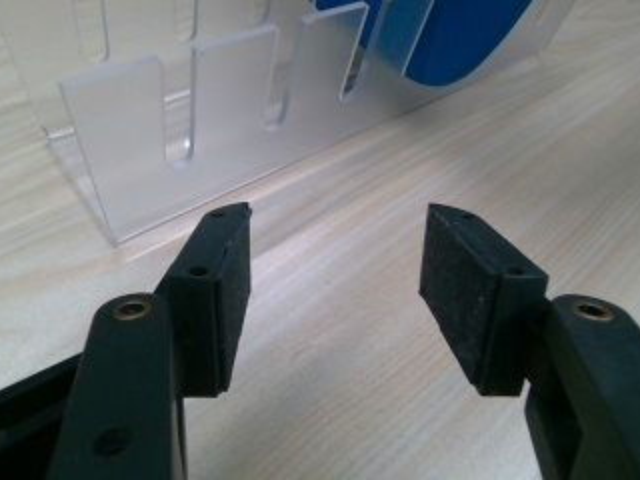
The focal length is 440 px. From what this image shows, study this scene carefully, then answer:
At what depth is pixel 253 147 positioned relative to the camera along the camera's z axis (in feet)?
0.54

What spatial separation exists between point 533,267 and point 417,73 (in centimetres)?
13.6

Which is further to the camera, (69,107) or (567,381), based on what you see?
(69,107)

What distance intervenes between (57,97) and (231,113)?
0.08m

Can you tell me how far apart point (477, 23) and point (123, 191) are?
14.4cm

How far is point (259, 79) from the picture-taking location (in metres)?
0.14

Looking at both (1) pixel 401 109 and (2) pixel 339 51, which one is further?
(1) pixel 401 109

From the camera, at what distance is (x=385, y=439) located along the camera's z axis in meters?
0.13

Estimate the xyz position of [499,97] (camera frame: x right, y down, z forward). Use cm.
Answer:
(10.5, -8.4, 25.7)

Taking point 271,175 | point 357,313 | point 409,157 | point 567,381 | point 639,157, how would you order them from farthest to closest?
point 639,157, point 409,157, point 271,175, point 357,313, point 567,381

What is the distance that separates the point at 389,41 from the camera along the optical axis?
0.572ft

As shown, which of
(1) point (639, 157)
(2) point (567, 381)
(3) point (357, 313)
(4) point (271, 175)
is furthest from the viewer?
(1) point (639, 157)

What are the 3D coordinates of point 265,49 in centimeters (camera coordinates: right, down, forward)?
(-1.7, -5.9, 13.3)

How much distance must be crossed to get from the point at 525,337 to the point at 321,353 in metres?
0.08

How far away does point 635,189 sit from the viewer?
0.23m

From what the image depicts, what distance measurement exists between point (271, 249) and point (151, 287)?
0.150 ft

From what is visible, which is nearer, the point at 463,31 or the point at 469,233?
the point at 469,233

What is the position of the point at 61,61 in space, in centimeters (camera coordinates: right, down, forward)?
(-9.7, -6.7, 15.9)

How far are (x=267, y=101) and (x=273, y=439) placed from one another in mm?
110

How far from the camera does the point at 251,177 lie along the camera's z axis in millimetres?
180

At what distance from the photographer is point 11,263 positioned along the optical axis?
0.480ft

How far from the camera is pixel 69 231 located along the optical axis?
0.16 meters

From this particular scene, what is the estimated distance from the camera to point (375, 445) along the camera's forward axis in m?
0.13
